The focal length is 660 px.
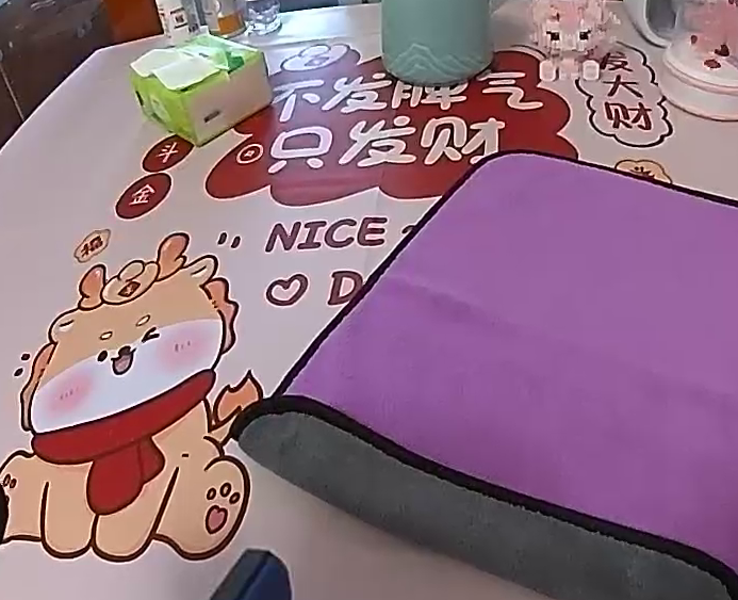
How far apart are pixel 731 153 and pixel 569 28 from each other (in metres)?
0.200

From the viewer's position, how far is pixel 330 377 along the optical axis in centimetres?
39.8

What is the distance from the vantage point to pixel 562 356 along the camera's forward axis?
0.379 meters

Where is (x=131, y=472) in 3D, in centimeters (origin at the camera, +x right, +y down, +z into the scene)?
(-15.4, 10.2, 38.4)

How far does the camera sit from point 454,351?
0.396 metres

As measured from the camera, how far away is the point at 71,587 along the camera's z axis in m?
0.337

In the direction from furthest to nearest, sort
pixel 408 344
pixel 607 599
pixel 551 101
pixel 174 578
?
pixel 551 101
pixel 408 344
pixel 174 578
pixel 607 599

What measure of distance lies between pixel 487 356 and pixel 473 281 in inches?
2.51

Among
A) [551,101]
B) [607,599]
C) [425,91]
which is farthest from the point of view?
[425,91]

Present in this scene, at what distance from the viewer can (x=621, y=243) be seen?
17.14 inches

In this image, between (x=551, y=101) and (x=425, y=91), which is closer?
(x=551, y=101)

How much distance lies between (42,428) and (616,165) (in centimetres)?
48.9

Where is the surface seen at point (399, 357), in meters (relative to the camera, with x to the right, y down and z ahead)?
(0.019, 0.035, 0.400)

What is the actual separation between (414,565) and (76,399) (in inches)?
10.75

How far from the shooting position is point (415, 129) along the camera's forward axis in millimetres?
581

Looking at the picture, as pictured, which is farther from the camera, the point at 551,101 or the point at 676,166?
the point at 551,101

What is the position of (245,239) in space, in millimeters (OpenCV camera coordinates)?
(-99, -49, 513)

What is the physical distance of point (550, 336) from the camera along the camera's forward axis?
390mm

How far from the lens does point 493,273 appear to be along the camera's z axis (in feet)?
1.426

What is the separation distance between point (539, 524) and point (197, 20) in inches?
31.82

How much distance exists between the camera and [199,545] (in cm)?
34.3

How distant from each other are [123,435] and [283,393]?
11.6 centimetres

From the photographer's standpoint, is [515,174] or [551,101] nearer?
[515,174]
